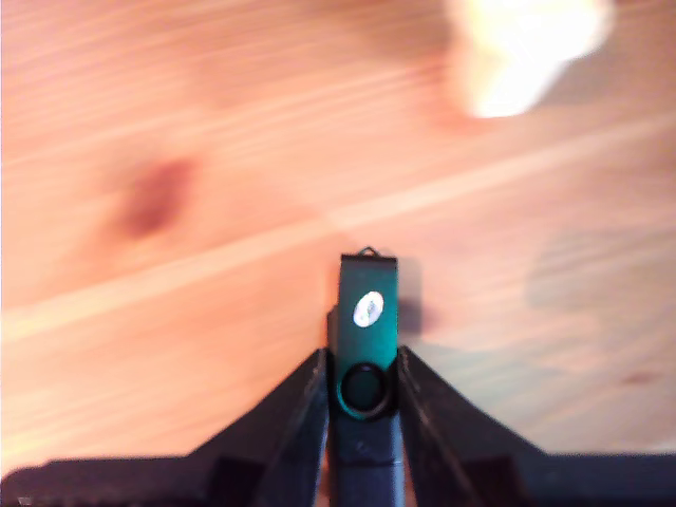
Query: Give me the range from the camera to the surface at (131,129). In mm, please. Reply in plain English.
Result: Its depth is about 171 millimeters.
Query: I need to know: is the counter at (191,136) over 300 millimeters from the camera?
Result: no
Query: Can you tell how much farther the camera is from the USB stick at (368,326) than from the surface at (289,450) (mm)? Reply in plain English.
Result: Estimated 40 millimeters.
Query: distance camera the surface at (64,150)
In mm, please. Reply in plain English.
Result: It's roughly 168 millimeters from the lens.
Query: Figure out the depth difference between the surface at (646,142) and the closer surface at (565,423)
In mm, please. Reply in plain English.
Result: The surface at (646,142) is 30 millimeters farther back.
